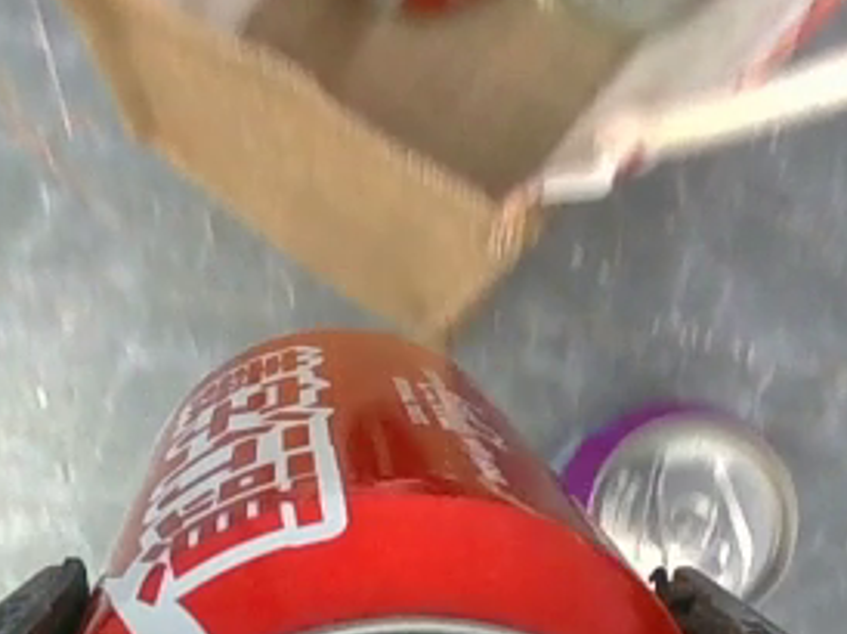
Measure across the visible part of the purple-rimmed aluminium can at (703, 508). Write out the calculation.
True size ≈ 5.8 cm
Edges: (623, 414), (769, 586)
Size in the image = √((769 - 623)² + (586 - 414)²) = 226 px
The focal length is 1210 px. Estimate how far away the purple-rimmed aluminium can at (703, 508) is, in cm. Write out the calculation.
Depth = focal length · true size / size in the image = 1210 · 5.8 / 226 = 31.1 cm
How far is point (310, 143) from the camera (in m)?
0.302
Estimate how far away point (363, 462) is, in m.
0.116
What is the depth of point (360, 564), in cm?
9.9
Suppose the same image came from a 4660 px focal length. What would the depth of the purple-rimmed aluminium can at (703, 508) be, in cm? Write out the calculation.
Depth = focal length · true size / size in the image = 4660 · 5.8 / 226 = 119.6 cm
